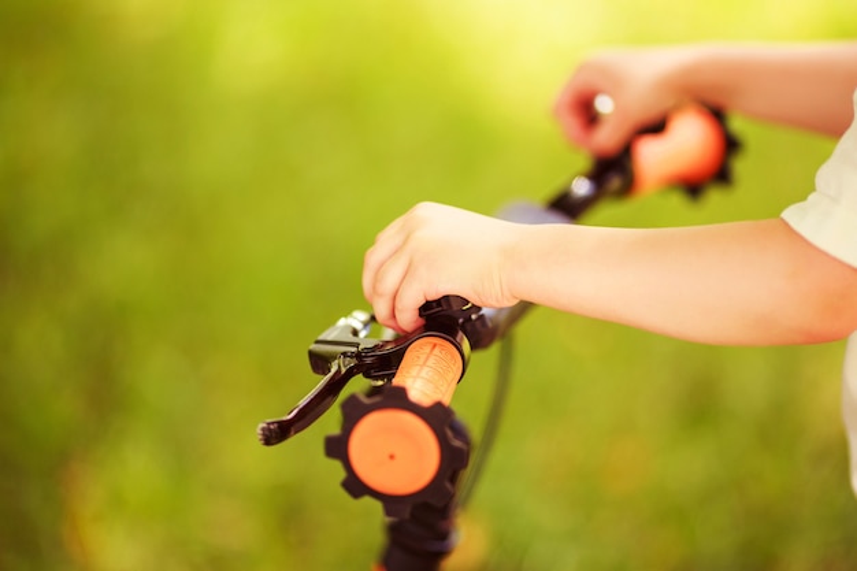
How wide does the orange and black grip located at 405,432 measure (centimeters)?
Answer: 6.7
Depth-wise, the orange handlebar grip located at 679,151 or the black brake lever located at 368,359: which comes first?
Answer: black brake lever
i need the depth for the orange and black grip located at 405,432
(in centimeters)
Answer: 55.3
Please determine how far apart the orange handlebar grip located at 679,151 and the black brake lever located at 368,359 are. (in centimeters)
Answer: 32.0
